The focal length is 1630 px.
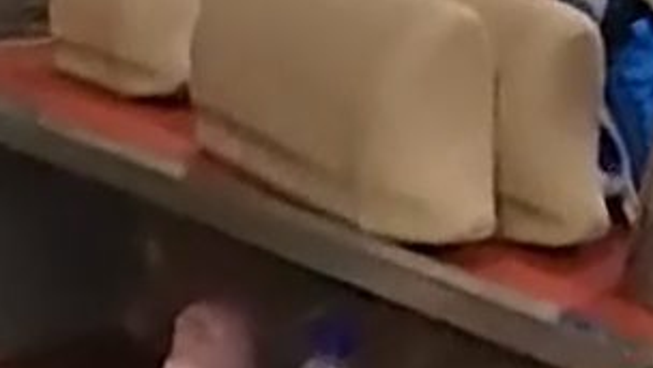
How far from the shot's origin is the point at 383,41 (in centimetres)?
106.2

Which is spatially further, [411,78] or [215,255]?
[215,255]

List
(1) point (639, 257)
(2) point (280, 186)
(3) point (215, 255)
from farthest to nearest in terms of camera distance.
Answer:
(3) point (215, 255), (2) point (280, 186), (1) point (639, 257)

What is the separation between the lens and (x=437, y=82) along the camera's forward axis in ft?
3.326

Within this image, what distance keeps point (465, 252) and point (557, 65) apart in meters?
0.126

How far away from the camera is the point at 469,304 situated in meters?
1.071

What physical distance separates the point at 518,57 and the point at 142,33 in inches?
13.75

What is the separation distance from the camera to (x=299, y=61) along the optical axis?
1113mm

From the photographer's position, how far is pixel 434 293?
108.1 cm

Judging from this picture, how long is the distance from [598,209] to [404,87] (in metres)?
0.144

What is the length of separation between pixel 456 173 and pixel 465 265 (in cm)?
5.9

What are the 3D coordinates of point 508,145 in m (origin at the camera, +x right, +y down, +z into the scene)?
(0.111, -0.023, 1.015)

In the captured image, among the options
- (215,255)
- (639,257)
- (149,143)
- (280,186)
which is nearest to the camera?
(639,257)

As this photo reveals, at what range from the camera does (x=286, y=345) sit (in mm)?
1238

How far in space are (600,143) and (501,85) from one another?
95 mm

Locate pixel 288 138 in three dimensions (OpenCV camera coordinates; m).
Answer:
(-0.025, -0.030, 1.079)

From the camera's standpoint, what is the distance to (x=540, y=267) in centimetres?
98.9

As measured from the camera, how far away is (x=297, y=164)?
106.1 centimetres

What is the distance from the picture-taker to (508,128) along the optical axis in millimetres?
1005

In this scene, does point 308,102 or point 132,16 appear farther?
point 132,16

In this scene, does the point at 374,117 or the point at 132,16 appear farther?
the point at 132,16

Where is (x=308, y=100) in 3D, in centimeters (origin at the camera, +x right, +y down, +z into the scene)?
(-1.2, -5.5, 108.6)

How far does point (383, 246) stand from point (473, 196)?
6.8 cm
